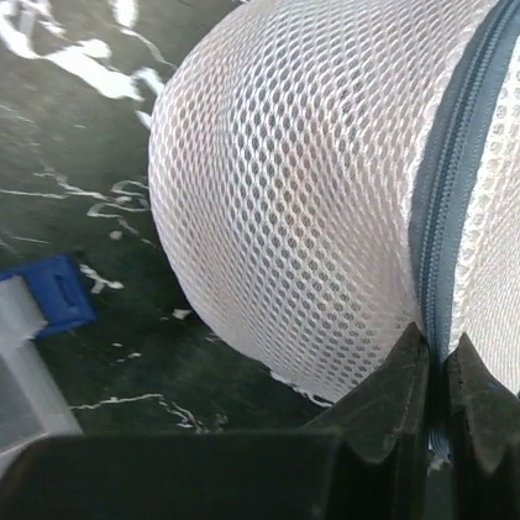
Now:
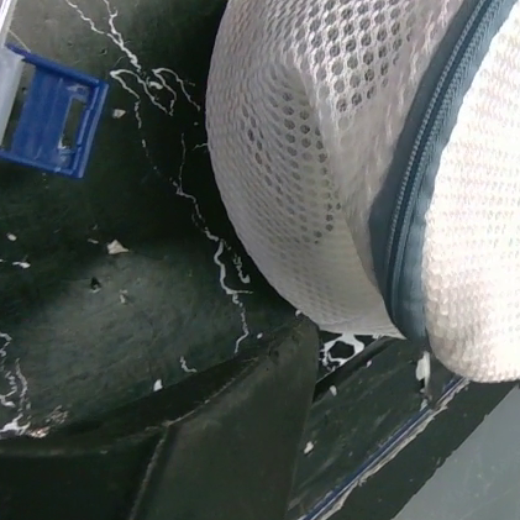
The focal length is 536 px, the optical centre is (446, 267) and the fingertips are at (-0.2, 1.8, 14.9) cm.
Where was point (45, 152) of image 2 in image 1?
[66, 316]
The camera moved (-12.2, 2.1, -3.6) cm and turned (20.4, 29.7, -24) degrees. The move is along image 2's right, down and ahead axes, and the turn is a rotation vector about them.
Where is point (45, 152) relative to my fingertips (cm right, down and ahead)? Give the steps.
In image 1: (66, 316)
Lens distortion: small
Corrected for the turn = (66, 316) rotated by (-20.4, -29.7, 24) degrees = (-788, 230)
Parallax in x = -788 - 45 = -833 px
Pixels from centre = -788 - 446 = -1234 px
Depth = (focal length * move right - pixels from centre * move ahead) / parallax = (536 * (-12.2) - (-1234) * (-3.6)) / (-833) = (-6539.2 - 4442.4) / (-833) = -10981.6 / (-833) = 13.2 cm
Right of the camera = (x - centre x) * depth / focal length = (45 - 446) * 13.2 / 536 = -9.9 cm
Down from the camera = (y - centre y) * depth / focal length = (152 - 267) * 13.2 / 536 = -2.8 cm
Offset = (right, down, depth) - fingertips = (-9.9, -2.8, 13.2) - (-0.2, 1.8, 14.9) = (-9.7, -4.6, -1.7) cm
Between the fingers? no
